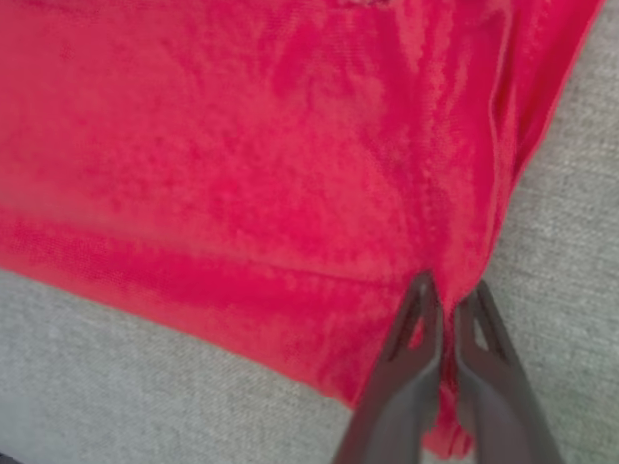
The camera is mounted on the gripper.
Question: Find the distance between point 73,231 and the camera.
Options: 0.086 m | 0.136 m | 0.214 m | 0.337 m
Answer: 0.136 m

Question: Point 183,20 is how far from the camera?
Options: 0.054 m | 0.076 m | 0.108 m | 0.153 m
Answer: 0.108 m

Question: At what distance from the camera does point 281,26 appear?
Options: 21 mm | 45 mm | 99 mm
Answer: 99 mm

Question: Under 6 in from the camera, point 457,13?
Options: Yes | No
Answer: Yes

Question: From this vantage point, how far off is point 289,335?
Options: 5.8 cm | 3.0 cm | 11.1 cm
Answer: 11.1 cm

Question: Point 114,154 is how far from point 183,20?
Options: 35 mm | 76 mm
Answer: 35 mm

